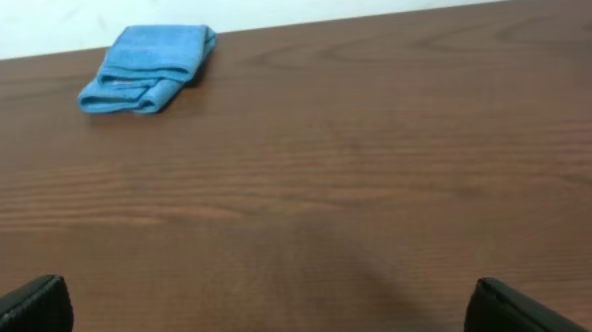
* **the blue cloth @ [156, 56] along-axis distance ahead of gripper:** 0.410 metres
* **the blue cloth @ [156, 56] side relative to gripper (left/right):** left
